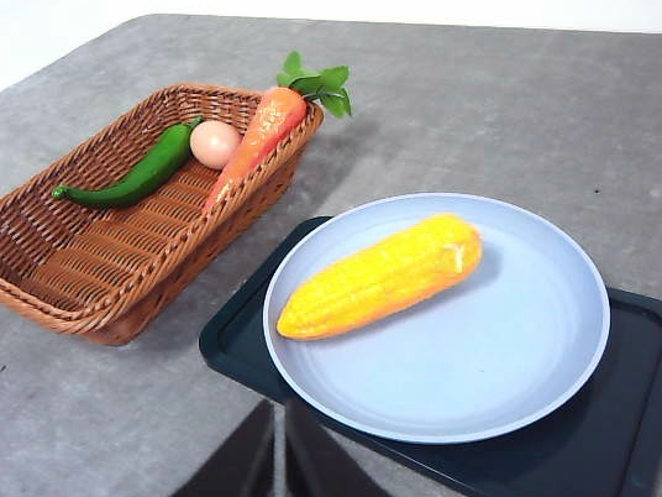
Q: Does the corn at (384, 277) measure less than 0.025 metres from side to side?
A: no
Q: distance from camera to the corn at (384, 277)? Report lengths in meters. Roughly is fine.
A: 0.33 metres
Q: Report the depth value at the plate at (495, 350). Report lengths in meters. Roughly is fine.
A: 0.33 metres
